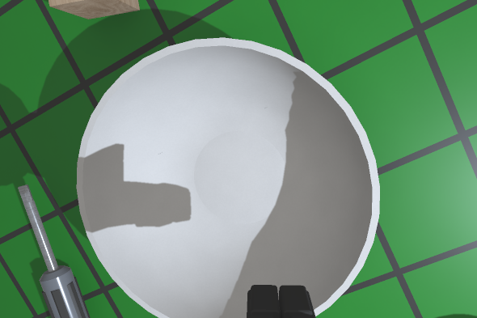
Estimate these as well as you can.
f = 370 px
The bowl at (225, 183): nearer than 4 centimetres to the end effector's fingertips? Return a boolean.
False
Need the left-right offset of point (23, 198) wrt the fingertips.
14.5 centimetres left, approximately.
Along the line the hand is pointing, how far ahead of the fingertips does the screwdriver lie?
About 7.9 centimetres.
